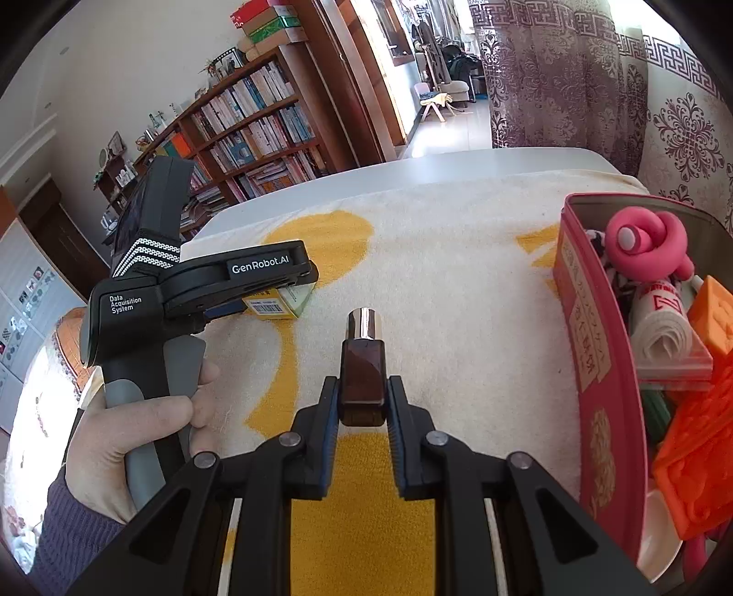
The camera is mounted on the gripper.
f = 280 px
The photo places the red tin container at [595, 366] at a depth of 9 cm.
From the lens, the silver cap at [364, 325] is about 13 cm away.
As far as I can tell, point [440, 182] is 30 cm from the camera.
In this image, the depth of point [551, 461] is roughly 10 cm.
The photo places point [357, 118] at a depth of 117 cm.
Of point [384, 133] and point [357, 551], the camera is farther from point [384, 133].
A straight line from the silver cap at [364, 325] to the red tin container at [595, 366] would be 12 cm long.
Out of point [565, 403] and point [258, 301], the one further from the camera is point [258, 301].
